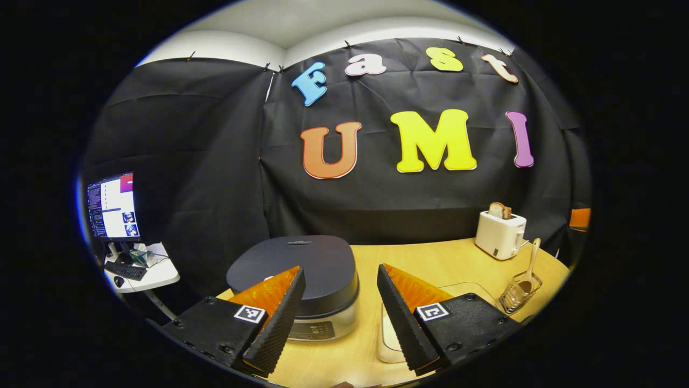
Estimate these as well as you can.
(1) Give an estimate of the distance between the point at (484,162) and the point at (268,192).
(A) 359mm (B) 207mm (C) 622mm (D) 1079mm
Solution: D
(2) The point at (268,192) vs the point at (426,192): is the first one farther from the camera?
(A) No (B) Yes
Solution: B
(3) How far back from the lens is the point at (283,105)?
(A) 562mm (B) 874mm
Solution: B
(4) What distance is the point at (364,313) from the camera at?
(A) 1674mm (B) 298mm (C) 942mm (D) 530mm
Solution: B
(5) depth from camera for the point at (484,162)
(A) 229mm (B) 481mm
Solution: B
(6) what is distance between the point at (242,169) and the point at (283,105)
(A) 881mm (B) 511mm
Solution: B
